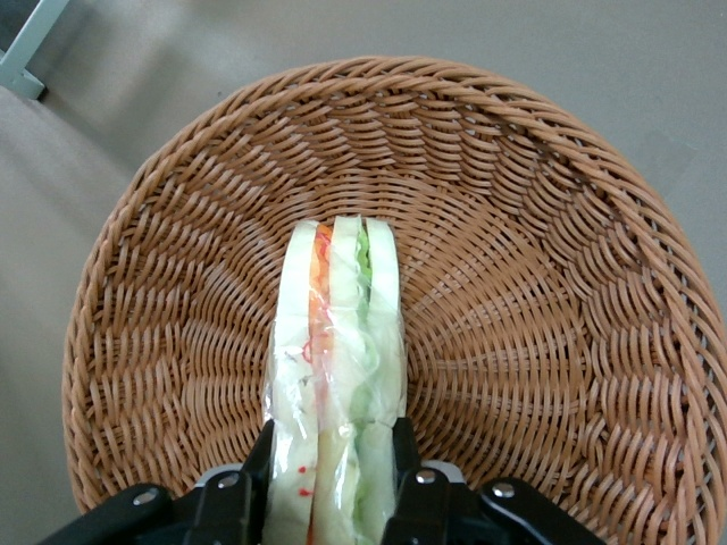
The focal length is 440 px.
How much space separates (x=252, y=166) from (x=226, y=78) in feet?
0.282

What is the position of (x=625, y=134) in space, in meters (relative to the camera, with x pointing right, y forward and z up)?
(0.132, 0.223, 0.074)

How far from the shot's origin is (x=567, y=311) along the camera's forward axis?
0.688 ft

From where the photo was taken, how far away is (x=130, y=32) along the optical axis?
0.950 feet

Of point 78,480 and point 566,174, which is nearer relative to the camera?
point 566,174

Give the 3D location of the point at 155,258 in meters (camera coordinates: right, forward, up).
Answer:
(-0.110, 0.229, 0.011)

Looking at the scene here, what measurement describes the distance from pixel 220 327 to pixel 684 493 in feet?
0.711

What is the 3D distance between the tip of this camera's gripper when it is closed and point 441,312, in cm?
8.5

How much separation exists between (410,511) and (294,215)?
17.1 centimetres

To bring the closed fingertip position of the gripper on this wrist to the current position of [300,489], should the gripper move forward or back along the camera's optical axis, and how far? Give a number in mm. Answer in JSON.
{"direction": "back", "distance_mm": 32}

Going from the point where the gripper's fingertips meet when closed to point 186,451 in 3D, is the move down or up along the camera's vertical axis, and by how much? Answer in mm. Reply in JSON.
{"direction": "down", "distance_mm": 40}

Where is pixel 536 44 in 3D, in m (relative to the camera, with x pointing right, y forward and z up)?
(0.091, 0.235, 0.126)

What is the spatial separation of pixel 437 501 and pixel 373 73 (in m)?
0.168

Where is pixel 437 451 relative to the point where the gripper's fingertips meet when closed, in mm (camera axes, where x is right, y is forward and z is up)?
(48, 56, -34)

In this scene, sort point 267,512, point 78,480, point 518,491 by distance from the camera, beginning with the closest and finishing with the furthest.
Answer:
point 518,491
point 267,512
point 78,480

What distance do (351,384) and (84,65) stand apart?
0.297m

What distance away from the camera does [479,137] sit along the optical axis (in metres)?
0.195

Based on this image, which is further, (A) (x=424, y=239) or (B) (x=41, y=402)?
(B) (x=41, y=402)

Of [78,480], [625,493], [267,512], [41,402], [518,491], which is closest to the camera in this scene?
[518,491]

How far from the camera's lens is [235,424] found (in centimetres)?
23.5

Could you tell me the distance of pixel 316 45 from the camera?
0.262 meters

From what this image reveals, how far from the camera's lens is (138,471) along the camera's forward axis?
8.74 inches

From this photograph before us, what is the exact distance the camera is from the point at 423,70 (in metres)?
0.187

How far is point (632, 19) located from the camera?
226mm

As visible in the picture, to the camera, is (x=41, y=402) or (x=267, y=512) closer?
(x=267, y=512)

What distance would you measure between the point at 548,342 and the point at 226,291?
16.8 cm

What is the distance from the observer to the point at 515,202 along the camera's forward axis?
0.690 ft
